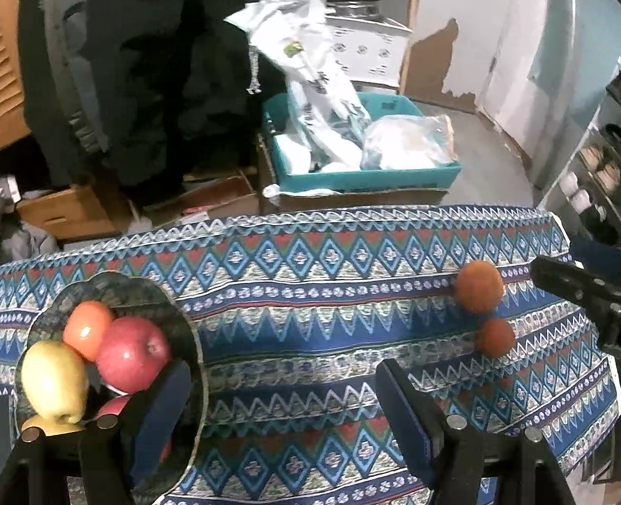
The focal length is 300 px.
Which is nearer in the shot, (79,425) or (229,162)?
(79,425)

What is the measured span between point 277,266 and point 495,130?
1.832 metres

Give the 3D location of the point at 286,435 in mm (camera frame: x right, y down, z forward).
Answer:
(-17, 152, 212)

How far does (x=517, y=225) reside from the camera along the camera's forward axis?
1.306 feet

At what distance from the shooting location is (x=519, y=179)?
3.931 ft

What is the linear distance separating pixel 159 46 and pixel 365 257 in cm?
42.6

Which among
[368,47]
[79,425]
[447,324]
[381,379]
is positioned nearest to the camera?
[381,379]

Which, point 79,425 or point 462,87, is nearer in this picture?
point 79,425

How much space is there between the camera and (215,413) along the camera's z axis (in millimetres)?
222

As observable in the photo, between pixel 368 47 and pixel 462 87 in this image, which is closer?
pixel 368 47

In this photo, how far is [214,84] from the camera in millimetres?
456

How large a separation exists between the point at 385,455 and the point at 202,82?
0.618m

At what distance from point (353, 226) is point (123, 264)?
281 mm

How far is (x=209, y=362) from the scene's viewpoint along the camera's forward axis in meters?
0.249

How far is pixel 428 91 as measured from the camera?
144.5 cm

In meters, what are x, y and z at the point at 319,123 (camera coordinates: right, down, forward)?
(0.020, -0.228, 0.486)

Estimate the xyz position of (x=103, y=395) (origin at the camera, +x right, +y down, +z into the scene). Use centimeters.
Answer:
(-21.3, 14.4, 22.2)

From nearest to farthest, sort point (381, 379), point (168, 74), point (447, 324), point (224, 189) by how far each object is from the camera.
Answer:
point (381, 379), point (447, 324), point (168, 74), point (224, 189)

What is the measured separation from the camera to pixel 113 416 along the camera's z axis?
0.062 metres

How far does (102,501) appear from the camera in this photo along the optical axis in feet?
0.108

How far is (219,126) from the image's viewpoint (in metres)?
0.518

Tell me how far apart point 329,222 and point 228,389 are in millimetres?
215

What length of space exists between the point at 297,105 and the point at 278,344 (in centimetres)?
38.2
